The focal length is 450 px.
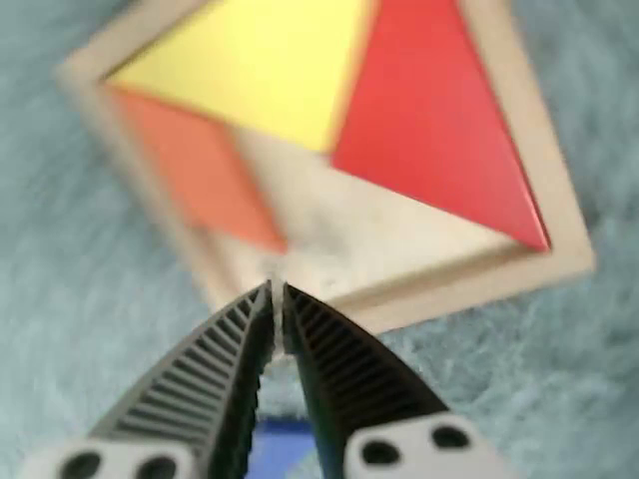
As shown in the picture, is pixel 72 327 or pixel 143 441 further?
pixel 72 327

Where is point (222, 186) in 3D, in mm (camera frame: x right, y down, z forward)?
(-33, -18, 153)

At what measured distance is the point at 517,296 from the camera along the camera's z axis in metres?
0.156

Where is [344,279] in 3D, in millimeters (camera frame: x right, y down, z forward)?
(10, 14, 163)

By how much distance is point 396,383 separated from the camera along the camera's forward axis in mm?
90

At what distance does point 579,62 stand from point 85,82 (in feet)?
0.495

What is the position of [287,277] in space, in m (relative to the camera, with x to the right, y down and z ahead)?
(-0.012, 0.014, 0.169)

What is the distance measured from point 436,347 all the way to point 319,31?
11.7 centimetres

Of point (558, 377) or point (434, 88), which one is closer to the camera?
point (434, 88)

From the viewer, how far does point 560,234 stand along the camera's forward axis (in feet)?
0.441

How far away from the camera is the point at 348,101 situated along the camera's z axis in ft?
0.432

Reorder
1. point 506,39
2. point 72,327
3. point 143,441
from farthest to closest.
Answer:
point 72,327 > point 506,39 > point 143,441

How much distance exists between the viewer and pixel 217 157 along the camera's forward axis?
0.489 feet

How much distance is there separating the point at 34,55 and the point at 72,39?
18mm

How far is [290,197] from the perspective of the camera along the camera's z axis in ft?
0.510

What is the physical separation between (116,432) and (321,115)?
0.323ft

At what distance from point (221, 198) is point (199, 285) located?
46mm

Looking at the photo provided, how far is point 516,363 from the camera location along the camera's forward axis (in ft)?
0.544

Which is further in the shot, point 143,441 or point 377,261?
point 377,261

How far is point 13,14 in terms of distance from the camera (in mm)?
153

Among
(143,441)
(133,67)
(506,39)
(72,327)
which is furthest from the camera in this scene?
(72,327)

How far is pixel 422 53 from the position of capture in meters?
0.122

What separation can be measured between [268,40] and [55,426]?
0.229m
